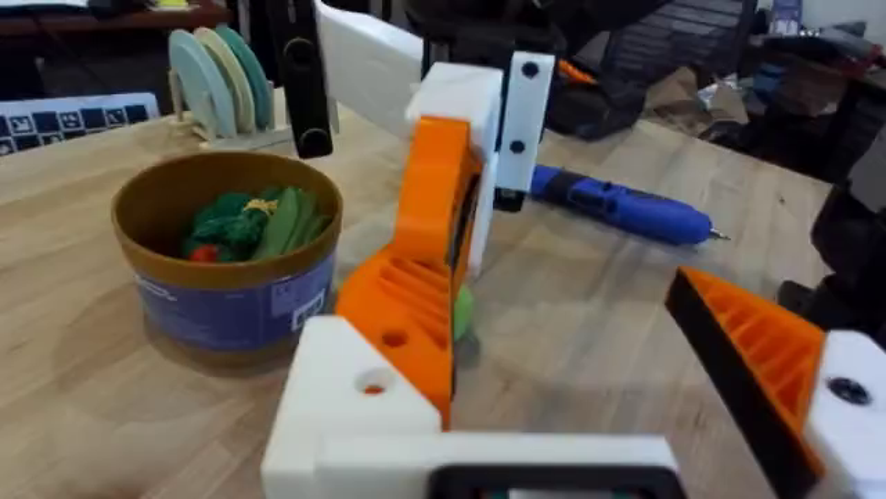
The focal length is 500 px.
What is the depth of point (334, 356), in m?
0.114
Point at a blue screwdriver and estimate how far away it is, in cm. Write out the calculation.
Location: (644, 214)
Opposite edges: (624, 229), (635, 190)
Size in the image = √((635 − 624)² + (229 − 190)²) = 41 px
True size ≈ 4.4 cm
Depth = focal length × true size / size in the image = 500 × 4.4 / 41 = 53.7 cm
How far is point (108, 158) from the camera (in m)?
0.527
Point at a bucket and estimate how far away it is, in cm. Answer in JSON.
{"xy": [231, 309], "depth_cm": 29.2}
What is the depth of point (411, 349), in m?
0.119
